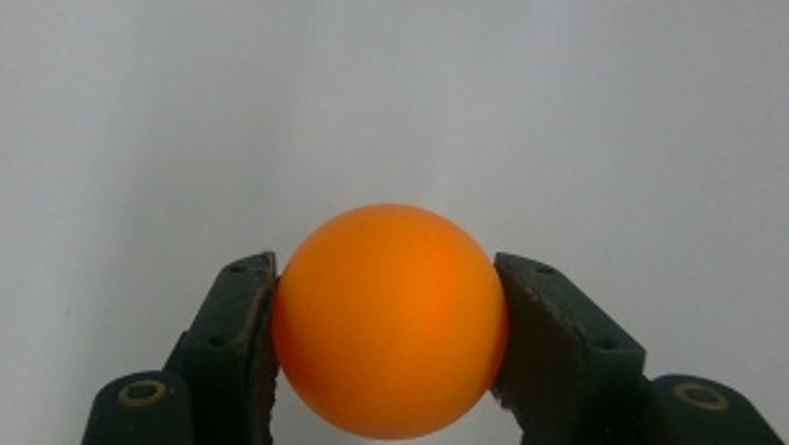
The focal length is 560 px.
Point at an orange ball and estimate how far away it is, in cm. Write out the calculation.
Pixel: (386, 307)
Edges: (307, 239), (473, 405)
Size in the image = sqrt((473 - 307)^2 + (405 - 239)^2) = 235 px
Physical size: about 3.4 cm
Distance = focal length * physical size / size in the image = 560 * 3.4 / 235 = 8.1 cm
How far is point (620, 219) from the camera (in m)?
0.190
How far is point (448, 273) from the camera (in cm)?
7.9
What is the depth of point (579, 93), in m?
0.197
